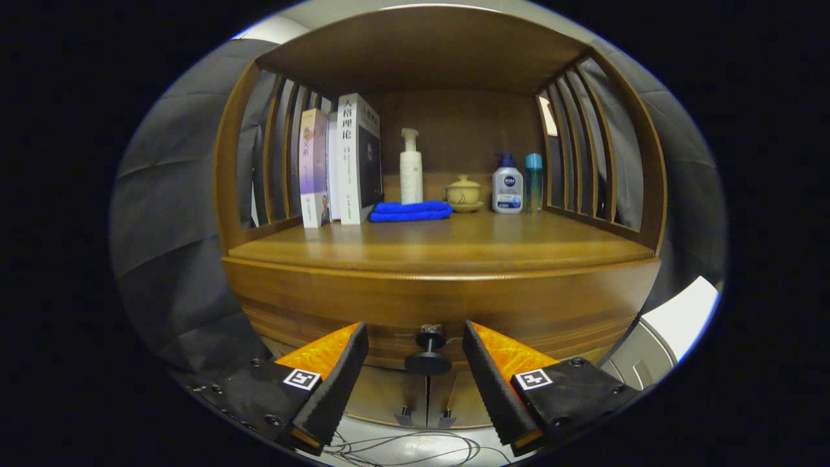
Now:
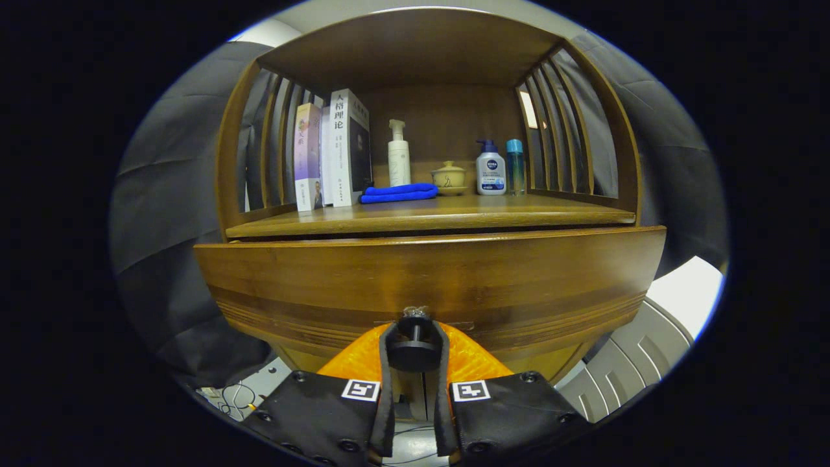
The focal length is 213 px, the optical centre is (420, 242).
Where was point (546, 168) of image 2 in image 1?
[566, 186]
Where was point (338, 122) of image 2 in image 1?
[346, 132]
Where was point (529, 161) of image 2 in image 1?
[547, 176]
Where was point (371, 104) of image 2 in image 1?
[382, 109]
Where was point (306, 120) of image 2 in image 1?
[311, 129]
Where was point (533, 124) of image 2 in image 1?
[553, 137]
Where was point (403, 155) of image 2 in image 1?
[416, 168]
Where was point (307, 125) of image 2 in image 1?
[313, 134]
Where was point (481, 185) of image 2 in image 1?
[497, 203]
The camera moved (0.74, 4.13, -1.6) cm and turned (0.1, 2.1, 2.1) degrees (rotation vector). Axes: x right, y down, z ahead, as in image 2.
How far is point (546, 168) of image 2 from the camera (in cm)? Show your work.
Same point in image 1: (566, 186)
Lens distortion: too large to triangulate
Depth by eye ≈ 37.3 cm
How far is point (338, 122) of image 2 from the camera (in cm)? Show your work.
Same point in image 1: (346, 132)
Lens distortion: too large to triangulate
Depth by eye ≈ 29.7 cm
